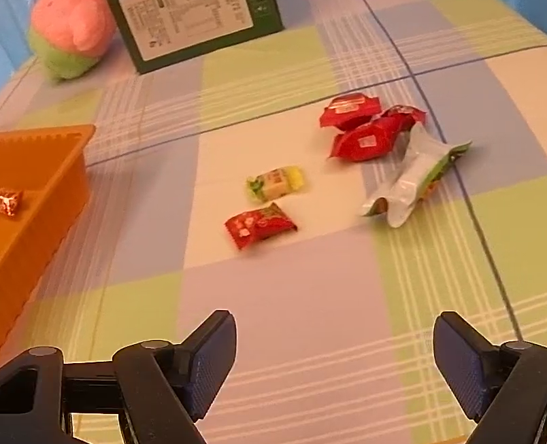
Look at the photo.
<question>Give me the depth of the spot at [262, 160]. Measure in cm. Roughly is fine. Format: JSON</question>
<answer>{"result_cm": 45}</answer>
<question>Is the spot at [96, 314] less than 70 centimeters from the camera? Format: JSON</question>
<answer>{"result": true}</answer>
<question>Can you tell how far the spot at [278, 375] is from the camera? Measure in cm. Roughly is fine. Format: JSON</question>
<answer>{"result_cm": 30}</answer>
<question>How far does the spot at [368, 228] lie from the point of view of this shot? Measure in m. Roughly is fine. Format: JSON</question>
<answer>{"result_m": 0.36}</answer>
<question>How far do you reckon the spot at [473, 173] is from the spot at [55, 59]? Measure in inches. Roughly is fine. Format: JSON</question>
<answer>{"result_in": 24}</answer>
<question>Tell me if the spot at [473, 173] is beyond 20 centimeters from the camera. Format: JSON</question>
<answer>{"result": true}</answer>
